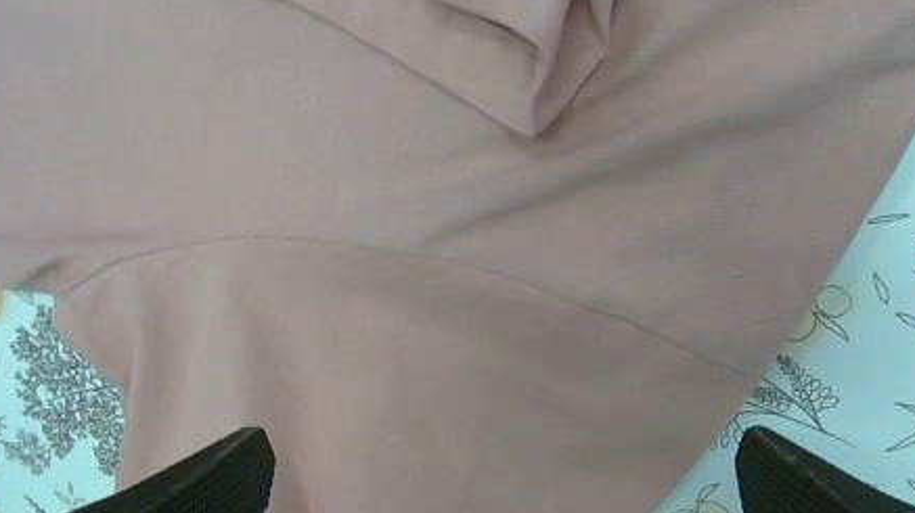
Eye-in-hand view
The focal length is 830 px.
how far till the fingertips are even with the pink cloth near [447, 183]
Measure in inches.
Approximately 3.8 in
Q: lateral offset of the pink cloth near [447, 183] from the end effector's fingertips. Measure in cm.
Left: 1.6 cm
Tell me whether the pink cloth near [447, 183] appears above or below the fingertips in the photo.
Above
